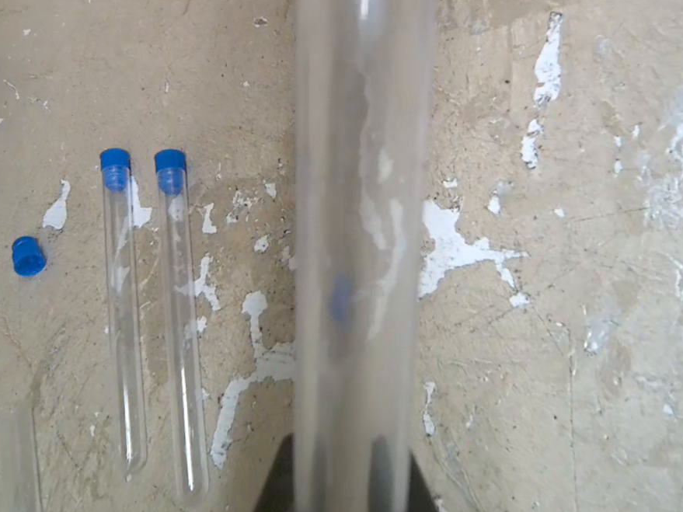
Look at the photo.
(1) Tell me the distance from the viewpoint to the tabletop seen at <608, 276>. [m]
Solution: 0.197 m
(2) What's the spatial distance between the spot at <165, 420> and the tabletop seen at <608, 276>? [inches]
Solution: 8.1 in
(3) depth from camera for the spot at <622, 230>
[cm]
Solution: 19.7 cm
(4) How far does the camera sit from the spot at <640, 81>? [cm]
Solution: 20.3 cm
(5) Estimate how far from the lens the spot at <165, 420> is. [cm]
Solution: 26.5 cm
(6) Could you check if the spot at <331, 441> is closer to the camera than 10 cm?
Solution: Yes
